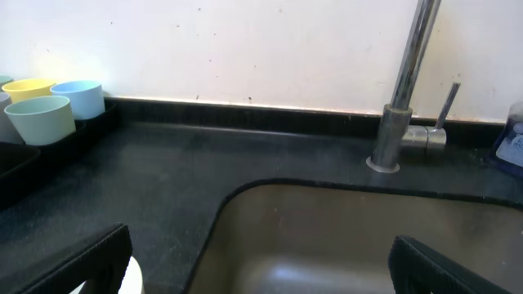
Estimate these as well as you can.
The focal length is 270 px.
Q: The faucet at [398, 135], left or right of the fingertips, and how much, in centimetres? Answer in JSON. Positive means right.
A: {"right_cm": 18.6}
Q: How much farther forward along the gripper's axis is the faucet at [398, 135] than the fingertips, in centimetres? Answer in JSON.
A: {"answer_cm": 26.9}
